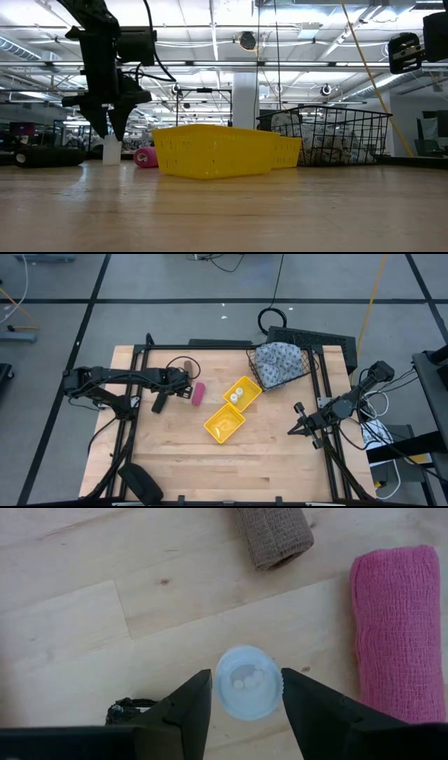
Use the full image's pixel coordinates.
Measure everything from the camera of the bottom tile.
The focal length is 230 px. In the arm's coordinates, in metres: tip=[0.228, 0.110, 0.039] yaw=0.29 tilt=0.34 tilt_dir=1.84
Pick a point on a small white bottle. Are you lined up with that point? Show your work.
Small white bottle: pixel (246, 681)
Going straight down, the gripper lands at: (246, 676)
Gap right in the image ≈ -0.001 m
Gap up in the image ≈ -0.002 m
Image right, in the arm's axes = (cos(yaw), sin(yaw)) = (cos(0.29), sin(0.29)) = (0.958, 0.286)
Image up, in the arm's axes = (-sin(yaw), cos(yaw)) = (-0.286, 0.958)
Move = gap right × image right + gap up × image up = -0.001 × (0.958, 0.286) + (-0.002) × (-0.286, 0.958) = (0.000, -0.002) m
Goal = tip + move = (0.228, 0.110) + (0.000, -0.002) = (0.228, 0.108) m
Distance to move = √(0.000² + (-0.002)²) = 0.002 m
Lined up (within 0.02 m)? 0.002 < 0.02, so yes
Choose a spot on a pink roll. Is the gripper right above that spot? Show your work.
Pink roll: pixel (398, 627)
Going straight down, the gripper lands at: (246, 676)
Gap right in the image ≈ 0.085 m
Gap up in the image ≈ 0.024 m
Image right, in the arm's axes = (cos(yaw), sin(yaw)) = (cos(0.29), sin(0.29)) = (0.958, 0.286)
Image up, in the arm's axes = (-sin(yaw), cos(yaw)) = (-0.286, 0.958)
Move = gap right × image right + gap up × image up = 0.085 × (0.958, 0.286) + 0.024 × (-0.286, 0.958) = (0.075, 0.047) m
Goal = tip + move = (0.228, 0.110) + (0.075, 0.047) = (0.303, 0.157) m
Distance to move = √(0.075² + 0.047²) = 0.089 m
Lined up (within 0.02 m)? 0.089 ≥ 0.02, so no
